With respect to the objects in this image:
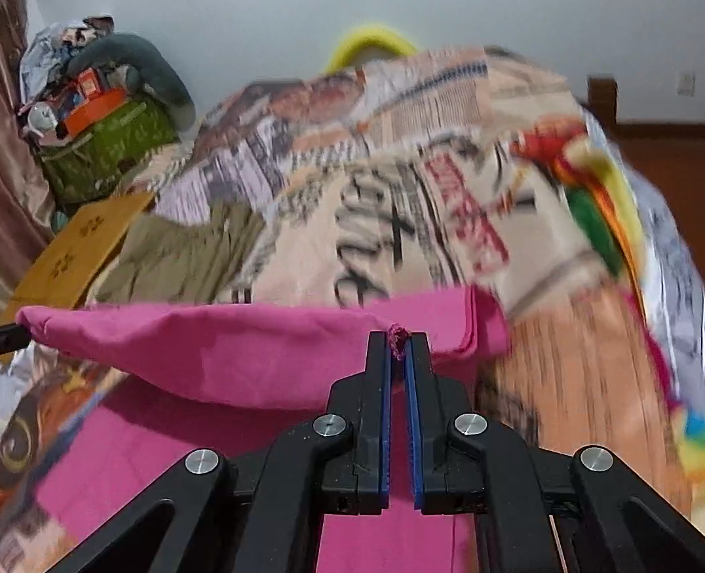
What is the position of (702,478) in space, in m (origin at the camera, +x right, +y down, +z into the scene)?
(0.226, 0.138, 0.171)

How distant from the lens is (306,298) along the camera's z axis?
0.38 m

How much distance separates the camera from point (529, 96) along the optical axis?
490 millimetres

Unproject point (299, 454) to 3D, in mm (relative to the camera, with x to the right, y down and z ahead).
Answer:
(-11, 33, 74)

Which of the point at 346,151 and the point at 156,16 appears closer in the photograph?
the point at 346,151

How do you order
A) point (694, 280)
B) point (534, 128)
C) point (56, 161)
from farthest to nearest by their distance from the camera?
point (56, 161) → point (534, 128) → point (694, 280)

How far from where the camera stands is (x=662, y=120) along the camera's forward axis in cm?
120.1

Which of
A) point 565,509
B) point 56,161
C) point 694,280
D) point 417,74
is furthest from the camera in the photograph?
point 56,161

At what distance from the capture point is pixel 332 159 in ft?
2.08

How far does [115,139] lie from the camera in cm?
137.8

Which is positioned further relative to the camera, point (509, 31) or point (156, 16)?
point (156, 16)

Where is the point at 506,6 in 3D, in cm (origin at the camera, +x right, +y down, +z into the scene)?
(51.7, -96.5, 108.5)

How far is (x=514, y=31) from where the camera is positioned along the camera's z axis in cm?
114.7

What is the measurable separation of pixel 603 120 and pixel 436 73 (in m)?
0.44

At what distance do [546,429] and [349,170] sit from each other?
0.41m

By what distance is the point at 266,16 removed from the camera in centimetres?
128.3

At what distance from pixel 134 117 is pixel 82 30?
0.53 meters

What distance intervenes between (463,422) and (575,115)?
0.51 metres

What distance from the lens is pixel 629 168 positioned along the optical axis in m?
0.40

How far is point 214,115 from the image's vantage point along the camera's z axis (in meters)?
0.83

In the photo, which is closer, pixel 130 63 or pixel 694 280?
pixel 694 280

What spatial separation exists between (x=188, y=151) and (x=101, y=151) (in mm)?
648

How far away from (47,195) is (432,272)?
1966 millimetres
